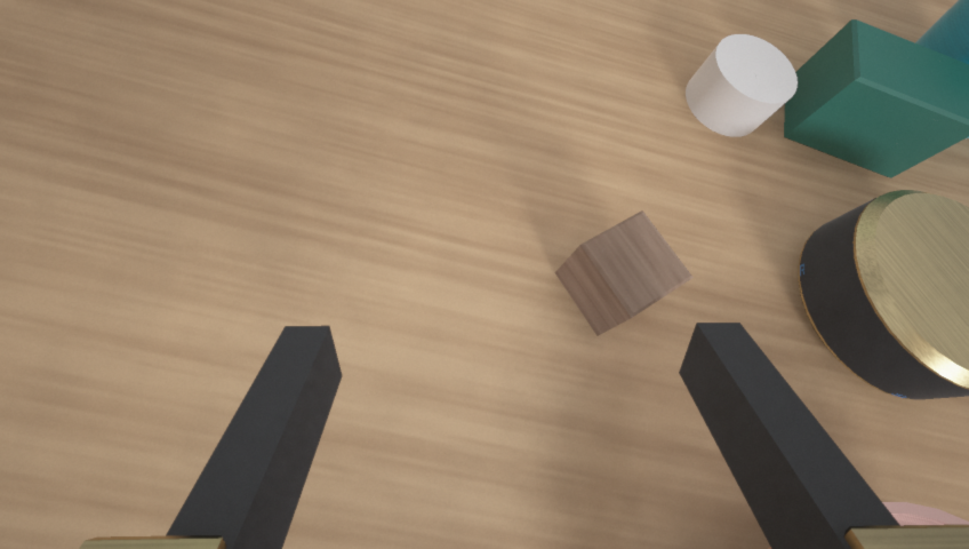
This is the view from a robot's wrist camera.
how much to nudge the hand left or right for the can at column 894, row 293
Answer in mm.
143 mm to the right.
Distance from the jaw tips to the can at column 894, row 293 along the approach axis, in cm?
3.2 cm.
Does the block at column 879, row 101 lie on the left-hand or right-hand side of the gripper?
Right.
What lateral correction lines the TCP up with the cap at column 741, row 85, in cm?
11.3 cm to the right.
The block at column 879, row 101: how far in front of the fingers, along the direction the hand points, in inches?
4.3 in.
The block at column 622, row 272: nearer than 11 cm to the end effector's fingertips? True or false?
True.
